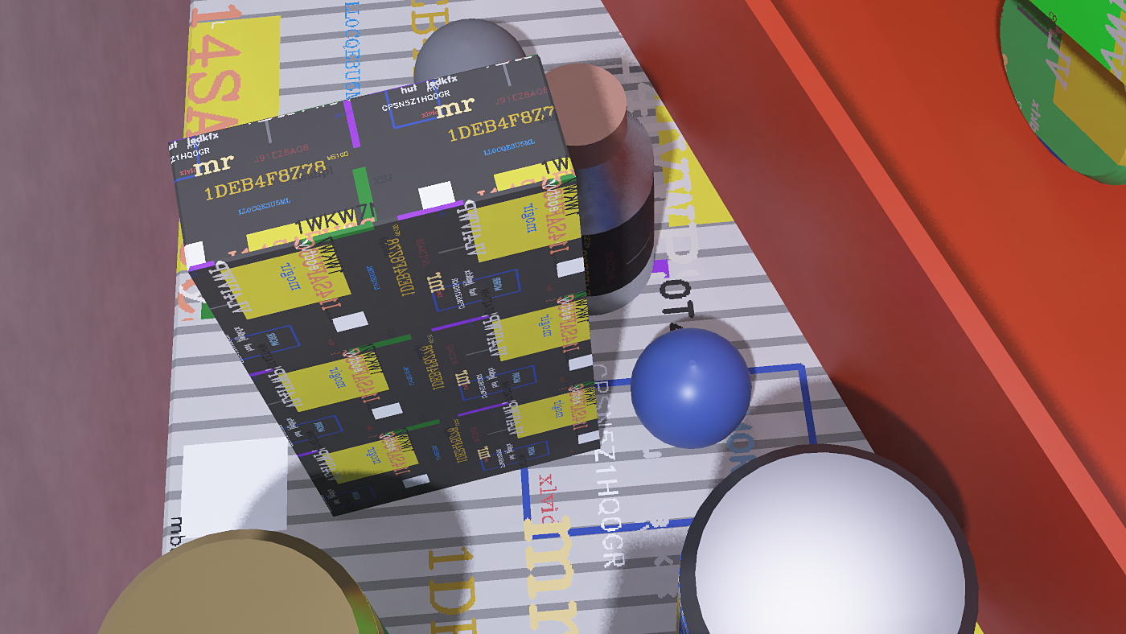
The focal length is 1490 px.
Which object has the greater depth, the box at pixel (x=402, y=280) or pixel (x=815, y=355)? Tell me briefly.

Looks like pixel (x=815, y=355).

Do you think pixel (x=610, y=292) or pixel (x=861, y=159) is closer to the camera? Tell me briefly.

The closer one is pixel (x=861, y=159).

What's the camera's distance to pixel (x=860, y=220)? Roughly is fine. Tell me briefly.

The camera is 42 cm from pixel (x=860, y=220).

